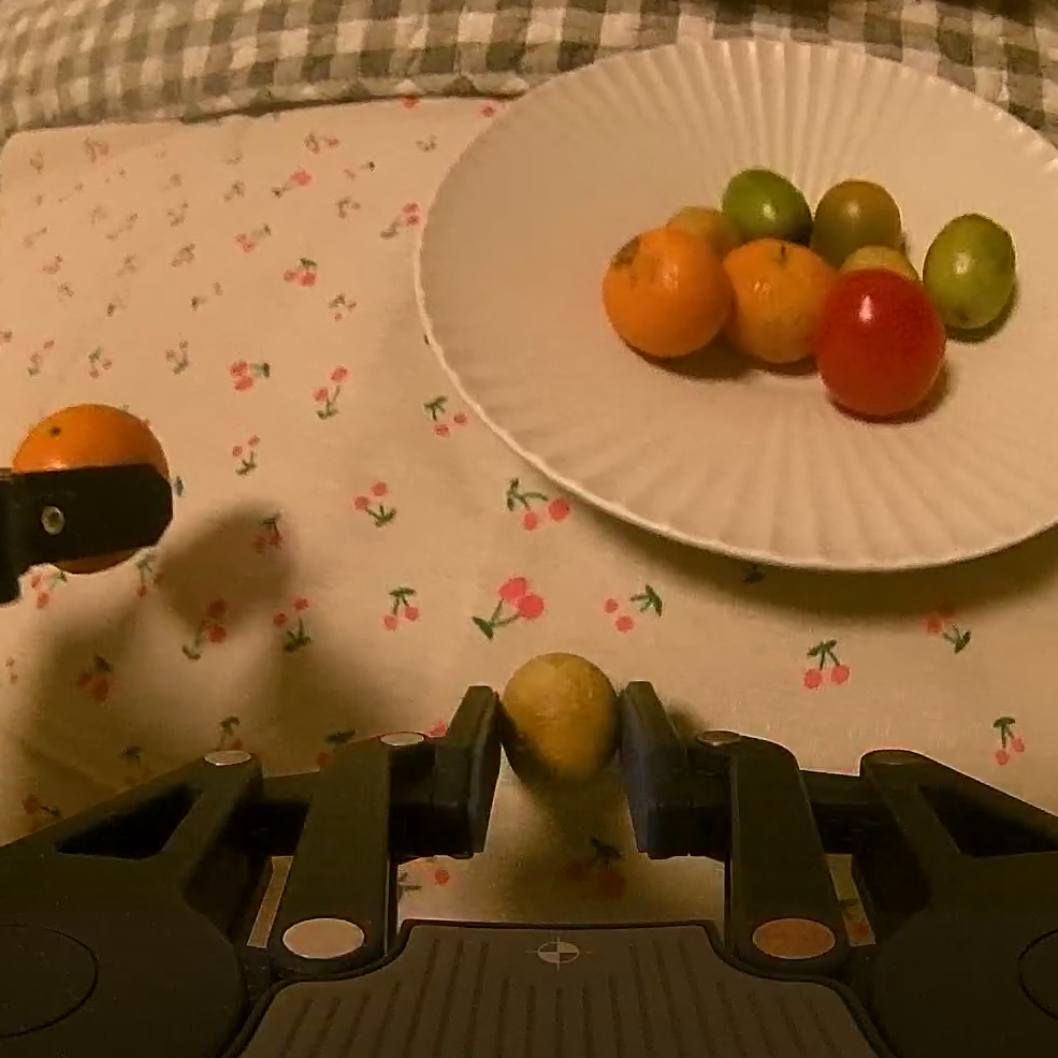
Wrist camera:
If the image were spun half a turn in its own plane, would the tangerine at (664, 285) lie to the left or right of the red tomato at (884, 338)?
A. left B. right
B.
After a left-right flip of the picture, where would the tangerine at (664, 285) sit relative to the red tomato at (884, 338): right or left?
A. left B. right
B.
